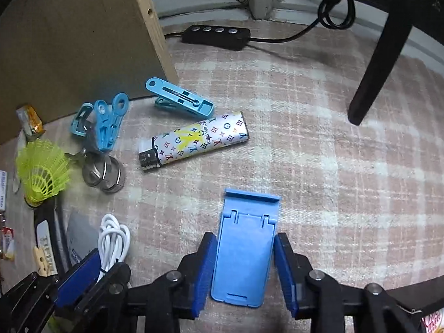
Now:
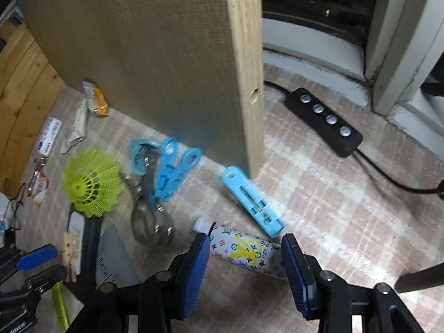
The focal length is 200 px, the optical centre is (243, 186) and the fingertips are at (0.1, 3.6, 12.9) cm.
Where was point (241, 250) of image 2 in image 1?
[185, 138]
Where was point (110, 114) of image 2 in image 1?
[46, 129]
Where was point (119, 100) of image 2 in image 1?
[51, 107]
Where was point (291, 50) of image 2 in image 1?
[177, 9]
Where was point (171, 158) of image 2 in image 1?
[105, 116]
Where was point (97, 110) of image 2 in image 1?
[35, 129]
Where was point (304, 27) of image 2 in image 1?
out of view
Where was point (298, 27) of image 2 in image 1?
out of view
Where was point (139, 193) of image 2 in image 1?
[85, 152]
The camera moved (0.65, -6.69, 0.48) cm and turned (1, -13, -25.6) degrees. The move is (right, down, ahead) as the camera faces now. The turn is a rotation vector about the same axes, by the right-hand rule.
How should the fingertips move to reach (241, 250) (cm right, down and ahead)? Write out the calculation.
Match in image 1: (185, 138)
Lens distortion: small
Corrected for the turn = (185, 138) rotated by (-1, 13, 25.6) degrees = (255, 133)
Disparity in y = 133 − 250 = -117 px
Pixels from centre = 133 − 186 = -53 px
Depth = (focal length × move down − pixels from centre × move ahead) / disparity = (200 × (-6.69) − (-53) × 0.48) / (-117) = (-1338 − (-25.44)) / (-117) = -1312.56 / (-117) = 11.2 cm
Right of the camera = (x − centre x) × depth / focal length = (241 − 243) × 11.2 / 200 = -0.1 cm
Down from the camera = (y − centre y) × depth / focal length = (250 − 186) × 11.2 / 200 = 3.6 cm
Offset = (right, down, depth) − fingertips = (-0.1, 3.6, 11.2) − (0.1, 3.6, 12.9) = (-0.2, 0.0, -1.7) cm
Between the fingers? yes
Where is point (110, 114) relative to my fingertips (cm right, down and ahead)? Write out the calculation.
Match in image 1: (46, 129)
Lens distortion: too large to triangulate
Depth by eye ≈ 17.3 cm
Right of the camera ≈ -14.6 cm
Down from the camera ≈ -7.9 cm
Offset = (right, down, depth) − fingertips = (-14.6, -7.9, 17.3) − (0.1, 3.6, 12.9) = (-14.7, -11.5, 4.4) cm
Between the fingers? no
